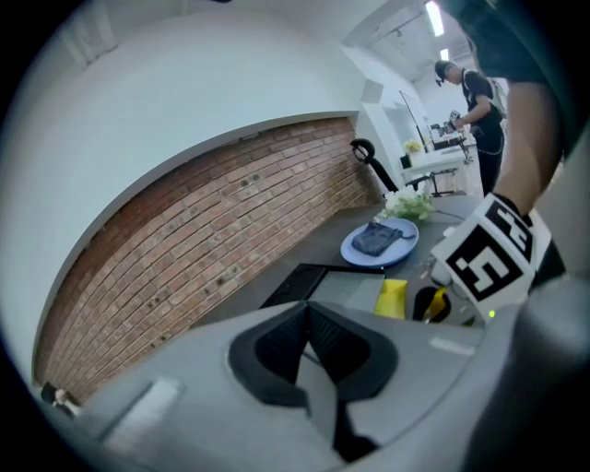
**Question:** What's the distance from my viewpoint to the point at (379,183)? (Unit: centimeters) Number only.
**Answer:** 128.3

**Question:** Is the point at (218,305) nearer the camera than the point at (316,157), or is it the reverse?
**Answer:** point at (218,305)

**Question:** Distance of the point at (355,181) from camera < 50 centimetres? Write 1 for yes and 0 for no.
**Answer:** 0

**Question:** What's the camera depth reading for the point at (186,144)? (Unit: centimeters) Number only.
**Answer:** 42.9

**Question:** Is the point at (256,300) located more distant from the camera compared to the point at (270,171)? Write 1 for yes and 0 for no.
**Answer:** 0

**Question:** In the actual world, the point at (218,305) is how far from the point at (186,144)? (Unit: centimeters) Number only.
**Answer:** 77.6

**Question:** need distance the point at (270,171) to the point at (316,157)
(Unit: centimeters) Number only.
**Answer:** 36.8

